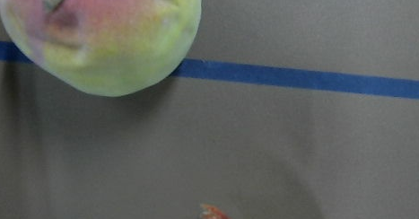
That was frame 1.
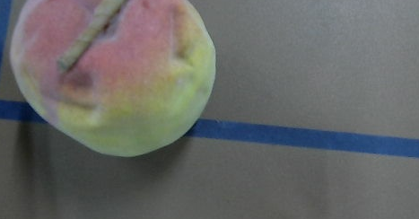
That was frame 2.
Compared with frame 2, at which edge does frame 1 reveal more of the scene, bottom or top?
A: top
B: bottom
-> B
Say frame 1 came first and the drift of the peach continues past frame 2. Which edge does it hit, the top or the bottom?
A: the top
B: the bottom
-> B
